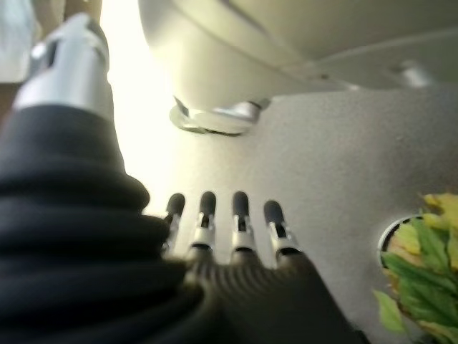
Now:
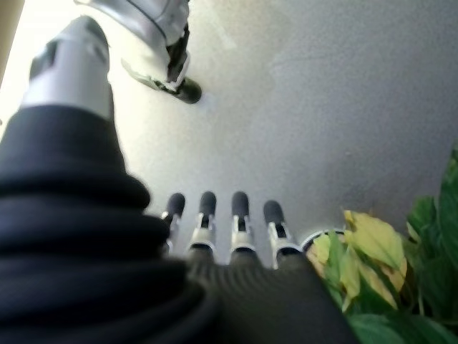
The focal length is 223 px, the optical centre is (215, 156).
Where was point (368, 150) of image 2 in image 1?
[418, 130]
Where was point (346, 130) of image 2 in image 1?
[390, 117]
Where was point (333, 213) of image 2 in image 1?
[403, 200]
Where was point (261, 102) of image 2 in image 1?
[300, 115]
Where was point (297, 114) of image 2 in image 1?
[337, 116]
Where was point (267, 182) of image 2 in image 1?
[327, 187]
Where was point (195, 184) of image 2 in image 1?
[258, 207]
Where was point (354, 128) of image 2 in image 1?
[397, 113]
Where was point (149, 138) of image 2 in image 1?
[208, 176]
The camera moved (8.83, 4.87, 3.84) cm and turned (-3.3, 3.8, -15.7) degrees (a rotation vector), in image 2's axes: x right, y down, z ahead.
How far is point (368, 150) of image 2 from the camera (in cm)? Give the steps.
Match in image 1: (418, 130)
Lens distortion: too large to triangulate
Depth by eye ≈ 56.9 cm
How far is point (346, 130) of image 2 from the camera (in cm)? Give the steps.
Match in image 1: (390, 117)
Lens distortion: too large to triangulate
Depth by eye ≈ 55.8 cm
